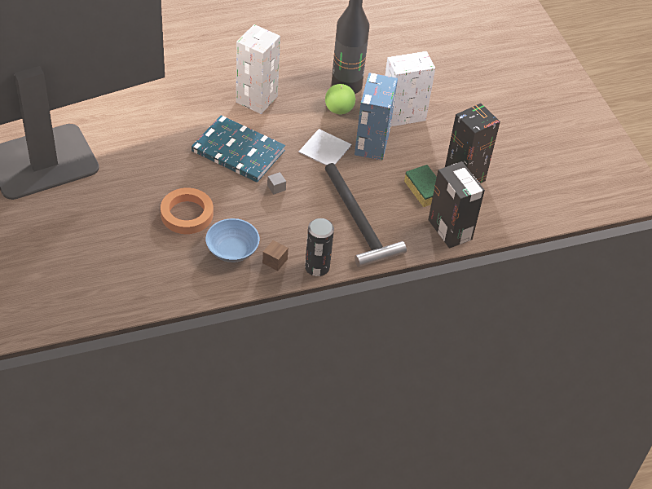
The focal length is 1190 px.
depth reading for the tile located at (325,147) (feet)	9
the hammer located at (363,224) depth estimate (feet)	8
nearest pick (pixel (37,134), pixel (632,133))	pixel (37,134)
pixel (33,9) observed depth (feet)	8
distance from camera to the sponge located at (421,183) (feet)	9
closer to camera (pixel (640,244) vs the book located at (238,148))	pixel (640,244)
pixel (125,54) camera depth (feet)	8
